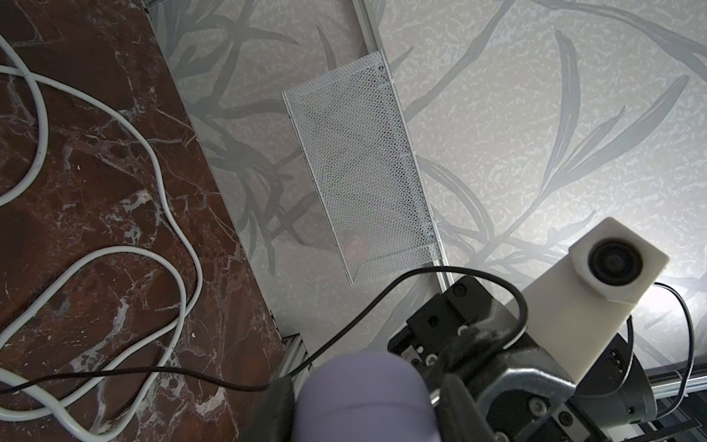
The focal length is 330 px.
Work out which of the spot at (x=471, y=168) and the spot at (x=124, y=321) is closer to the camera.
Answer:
The spot at (x=124, y=321)
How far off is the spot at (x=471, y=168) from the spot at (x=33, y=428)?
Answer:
Approximately 67.1 centimetres
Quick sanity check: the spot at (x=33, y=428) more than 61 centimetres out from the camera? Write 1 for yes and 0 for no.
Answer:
0
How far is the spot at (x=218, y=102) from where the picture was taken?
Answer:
Approximately 68.6 centimetres
